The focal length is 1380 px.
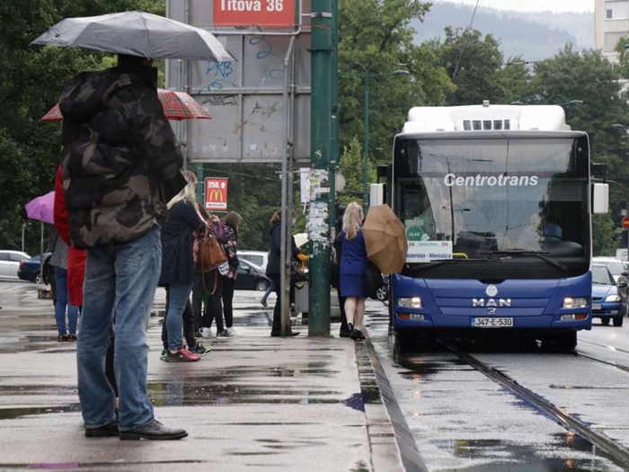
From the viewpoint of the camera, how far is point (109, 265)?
6957mm

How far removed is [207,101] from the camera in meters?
17.4

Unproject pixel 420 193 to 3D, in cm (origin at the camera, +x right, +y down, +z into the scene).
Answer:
(129, -51, 1661)

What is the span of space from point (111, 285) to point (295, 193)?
64.4m

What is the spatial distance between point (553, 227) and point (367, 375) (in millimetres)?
5917

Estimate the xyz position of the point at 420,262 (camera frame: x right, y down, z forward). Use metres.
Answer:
(1.25, 0.32, 16.28)

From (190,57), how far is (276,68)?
30.4 ft

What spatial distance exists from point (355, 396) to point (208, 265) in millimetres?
5764

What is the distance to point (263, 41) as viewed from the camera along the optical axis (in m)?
17.2

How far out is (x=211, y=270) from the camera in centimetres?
1510

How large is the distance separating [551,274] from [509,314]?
2.21ft

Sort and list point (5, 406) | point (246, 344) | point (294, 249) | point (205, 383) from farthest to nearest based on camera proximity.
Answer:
point (294, 249) → point (246, 344) → point (205, 383) → point (5, 406)

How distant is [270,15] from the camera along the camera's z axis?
16969mm

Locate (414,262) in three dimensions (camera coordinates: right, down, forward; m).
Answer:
(1.19, 0.32, 16.30)

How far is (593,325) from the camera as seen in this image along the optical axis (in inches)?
1190

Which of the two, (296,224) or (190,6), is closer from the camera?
(190,6)

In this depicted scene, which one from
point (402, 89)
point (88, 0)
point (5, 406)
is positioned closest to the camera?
point (5, 406)

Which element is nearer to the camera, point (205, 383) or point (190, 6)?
point (205, 383)

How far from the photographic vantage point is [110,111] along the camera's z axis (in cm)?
684

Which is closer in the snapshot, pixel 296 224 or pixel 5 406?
pixel 5 406

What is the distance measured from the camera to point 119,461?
627cm

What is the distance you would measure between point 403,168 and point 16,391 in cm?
806

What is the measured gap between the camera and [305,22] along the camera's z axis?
56.7 feet
